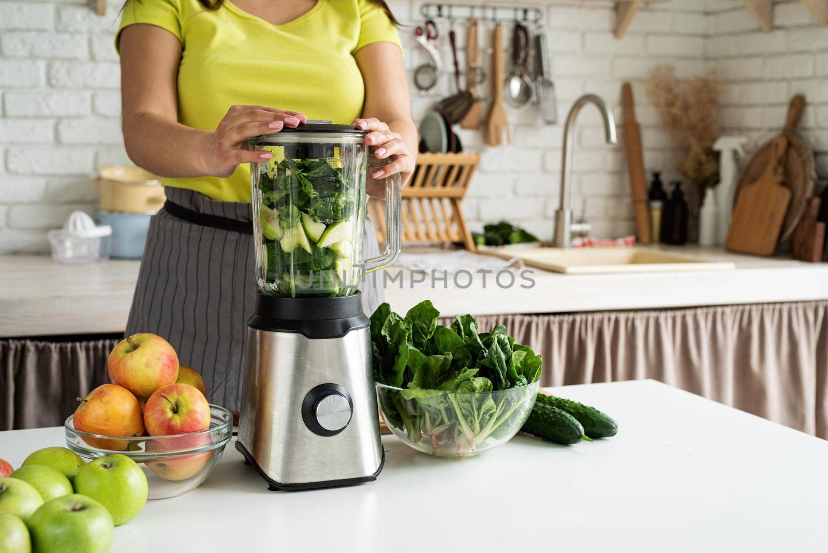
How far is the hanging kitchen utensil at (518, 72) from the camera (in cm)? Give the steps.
Edges: (519, 23), (519, 110)
True span ≈ 28.8 cm
Span in the image = 110 - 23 = 87 px
Focal length ≈ 810 px
Distance from the camera = focal length × true span / span in the image = 810 × 28.8 / 87 = 268.1 cm
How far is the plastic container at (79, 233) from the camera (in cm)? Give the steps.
Edges: (47, 234), (111, 234)
True span ≈ 17.5 cm
Span in the image = 111 - 47 = 64 px
Distance from the camera = focal length × true span / span in the image = 810 × 17.5 / 64 = 221.5 cm
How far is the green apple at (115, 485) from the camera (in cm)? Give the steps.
Edges: (85, 464), (140, 511)
True span ≈ 6.4 cm
Span in the image = √((140 - 85)² + (511 - 464)²) = 72 px
Distance from the camera = focal length × true span / span in the image = 810 × 6.4 / 72 = 72.0 cm
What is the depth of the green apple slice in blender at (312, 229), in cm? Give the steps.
Edges: (301, 213), (325, 228)
True span ≈ 2.9 cm
Span in the image = √((325 - 301)² + (228 - 213)²) = 28 px
Distance from the camera = focal length × true span / span in the image = 810 × 2.9 / 28 = 83.9 cm
